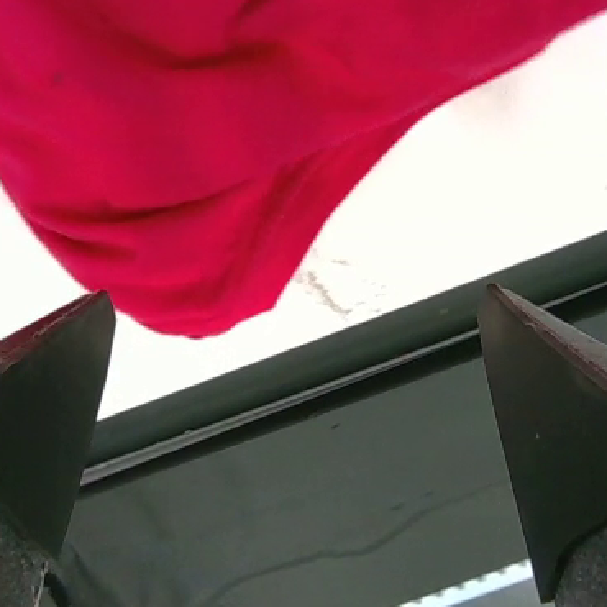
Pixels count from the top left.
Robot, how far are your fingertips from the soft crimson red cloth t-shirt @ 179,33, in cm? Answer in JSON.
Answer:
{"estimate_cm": 11.3}
